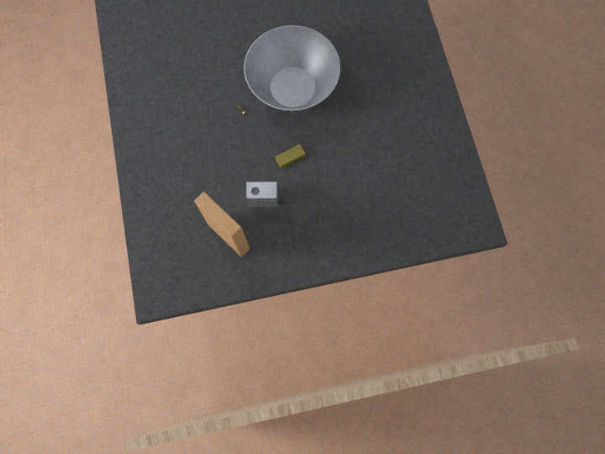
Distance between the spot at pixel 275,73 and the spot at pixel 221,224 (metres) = 0.456
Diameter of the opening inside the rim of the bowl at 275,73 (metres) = 0.206
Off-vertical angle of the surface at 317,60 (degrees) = 34
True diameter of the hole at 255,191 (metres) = 0.018
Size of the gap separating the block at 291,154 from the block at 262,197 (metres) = 0.053
